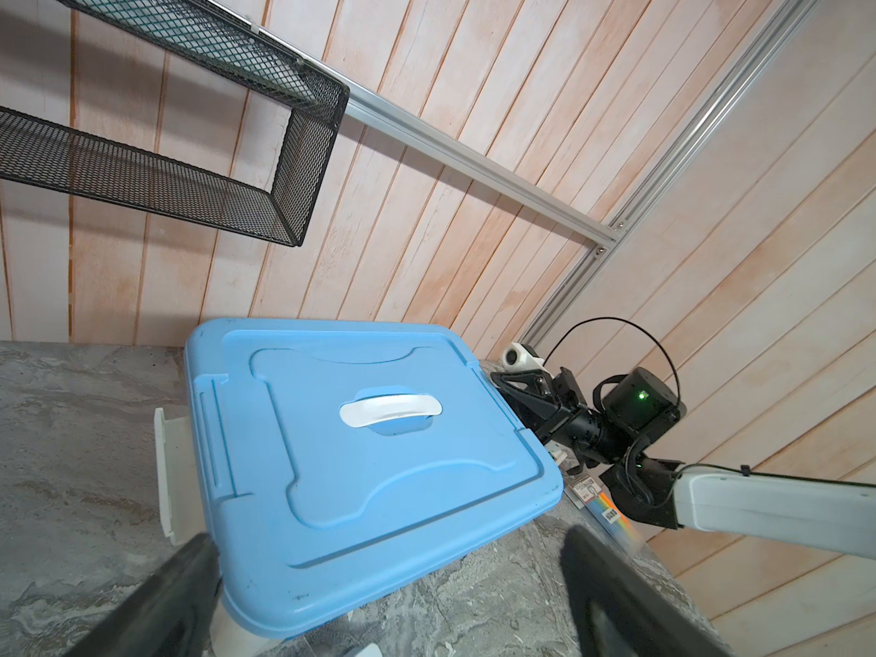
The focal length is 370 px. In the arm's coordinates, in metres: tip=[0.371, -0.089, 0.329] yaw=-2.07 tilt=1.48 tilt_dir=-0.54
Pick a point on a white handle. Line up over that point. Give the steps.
White handle: at (390, 407)
Where the gripper would land: below the image
Offset right in the image: about 0.062 m
Offset up in the image: about 0.206 m
Image right, in the arm's axes = (cos(yaw), sin(yaw)) = (cos(-2.07), sin(-2.07)) = (-0.479, -0.878)
Image up, in the arm's axes = (-sin(yaw), cos(yaw)) = (0.878, -0.479)
Move = offset right * image right + offset up * image up = 0.062 * (-0.479, -0.878) + 0.206 * (0.878, -0.479) = (0.151, -0.153) m
Target = tip + move = (0.371, -0.089) + (0.151, -0.153) = (0.522, -0.242) m
Distance to move = sqrt(0.151^2 + (-0.153)^2) = 0.215 m
Lined up to begin with (within 0.02 m)? 0.215 >= 0.02, so no
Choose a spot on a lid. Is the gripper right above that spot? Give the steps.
Lid: at (372, 464)
Where the gripper would land: below the image
Offset right in the image: about 0.049 m
Offset up in the image: about 0.146 m
Image right, in the arm's axes = (cos(yaw), sin(yaw)) = (cos(-2.07), sin(-2.07)) = (-0.479, -0.878)
Image up, in the arm's axes = (-sin(yaw), cos(yaw)) = (0.878, -0.479)
Move = offset right * image right + offset up * image up = 0.049 * (-0.479, -0.878) + 0.146 * (0.878, -0.479) = (0.105, -0.113) m
Target = tip + move = (0.371, -0.089) + (0.105, -0.113) = (0.476, -0.202) m
Distance to move = sqrt(0.105^2 + (-0.113)^2) = 0.154 m
Lined up (within 0.02 m)? 0.154 >= 0.02, so no
